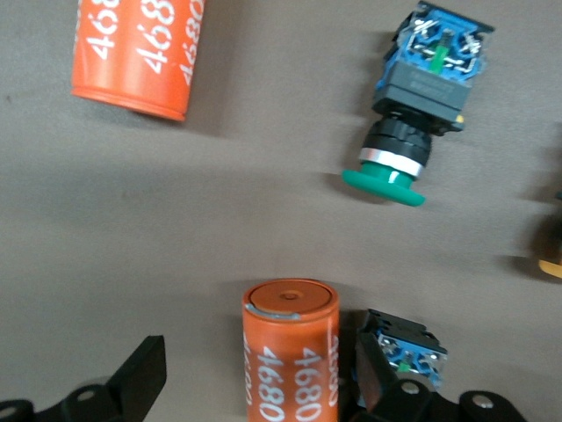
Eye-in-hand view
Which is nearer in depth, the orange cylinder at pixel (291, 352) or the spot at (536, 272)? Closer: the orange cylinder at pixel (291, 352)
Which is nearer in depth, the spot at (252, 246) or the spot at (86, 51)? Closer: the spot at (86, 51)
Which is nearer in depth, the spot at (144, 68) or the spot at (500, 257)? Closer: the spot at (144, 68)
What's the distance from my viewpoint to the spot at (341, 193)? About 17.4 cm.
